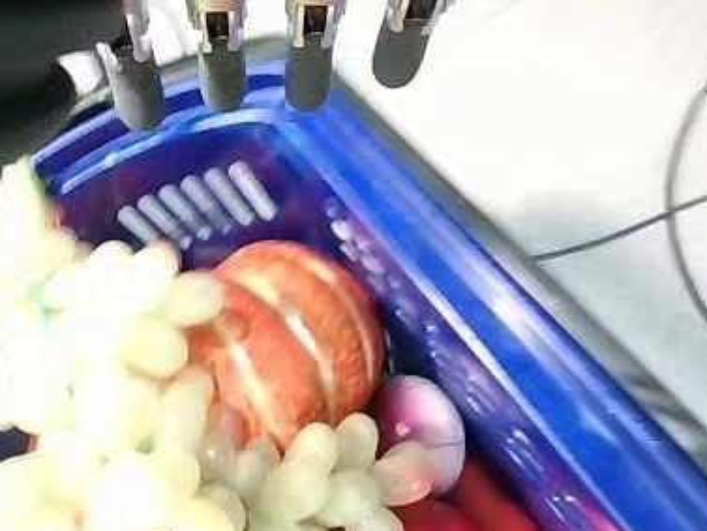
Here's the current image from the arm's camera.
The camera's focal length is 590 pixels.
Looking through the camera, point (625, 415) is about 22.4 cm away.
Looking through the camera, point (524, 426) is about 25.2 cm away.
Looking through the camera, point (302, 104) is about 18.6 cm away.
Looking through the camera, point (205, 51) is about 15.0 cm away.
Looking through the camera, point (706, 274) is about 61.5 cm away.
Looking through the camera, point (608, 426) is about 22.5 cm away.
